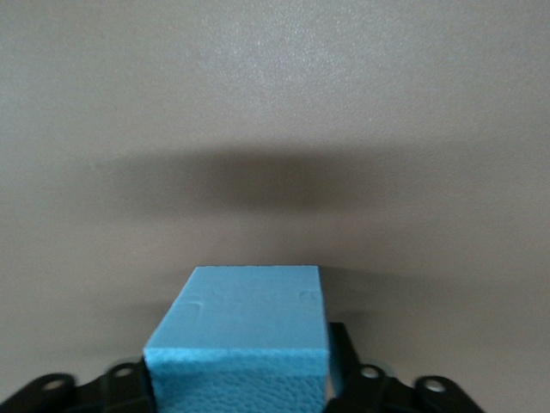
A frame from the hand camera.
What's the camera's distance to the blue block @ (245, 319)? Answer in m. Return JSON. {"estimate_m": 0.117}
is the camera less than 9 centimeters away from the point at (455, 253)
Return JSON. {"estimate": false}
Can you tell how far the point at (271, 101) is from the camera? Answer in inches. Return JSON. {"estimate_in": 5.3}
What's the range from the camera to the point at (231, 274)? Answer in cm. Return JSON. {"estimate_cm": 15.2}
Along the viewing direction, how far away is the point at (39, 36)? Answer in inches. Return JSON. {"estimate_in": 5.2}
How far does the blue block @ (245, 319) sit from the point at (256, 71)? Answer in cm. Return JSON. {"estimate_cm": 9.5}
